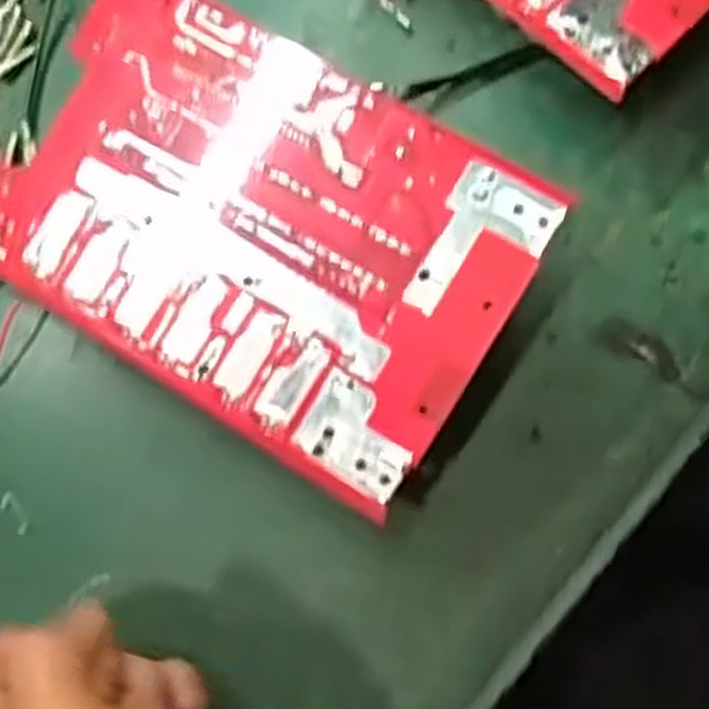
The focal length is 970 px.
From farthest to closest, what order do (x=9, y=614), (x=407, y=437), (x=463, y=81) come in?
(x=463, y=81), (x=9, y=614), (x=407, y=437)

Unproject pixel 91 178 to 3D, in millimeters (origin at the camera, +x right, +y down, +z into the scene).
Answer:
(-96, -65, 377)

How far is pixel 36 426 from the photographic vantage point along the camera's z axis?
1.256 feet

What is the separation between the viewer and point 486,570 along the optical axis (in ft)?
1.15

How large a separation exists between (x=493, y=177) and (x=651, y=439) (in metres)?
0.12

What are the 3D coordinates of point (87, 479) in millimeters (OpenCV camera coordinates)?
(-100, 48, 375)

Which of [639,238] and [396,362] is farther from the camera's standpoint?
[639,238]

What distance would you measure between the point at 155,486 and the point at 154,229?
9.5cm

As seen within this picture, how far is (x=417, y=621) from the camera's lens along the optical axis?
0.35m

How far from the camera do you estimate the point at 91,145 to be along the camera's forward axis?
379 mm

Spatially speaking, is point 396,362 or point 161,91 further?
point 161,91

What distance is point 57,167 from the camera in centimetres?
38.1

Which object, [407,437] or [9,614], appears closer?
[407,437]

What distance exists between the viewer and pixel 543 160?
39.5 cm

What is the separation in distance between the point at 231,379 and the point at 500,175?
11.8cm

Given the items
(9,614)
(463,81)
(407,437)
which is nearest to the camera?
(407,437)

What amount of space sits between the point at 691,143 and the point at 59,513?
0.951 feet

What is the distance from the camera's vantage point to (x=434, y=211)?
34.1 centimetres

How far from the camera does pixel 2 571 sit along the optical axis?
0.37 m

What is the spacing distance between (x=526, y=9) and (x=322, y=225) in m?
0.12

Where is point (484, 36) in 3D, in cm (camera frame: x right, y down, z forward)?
(5.6, -13.4, 41.6)

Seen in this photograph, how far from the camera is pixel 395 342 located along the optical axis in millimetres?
333

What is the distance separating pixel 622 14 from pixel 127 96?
18.9cm
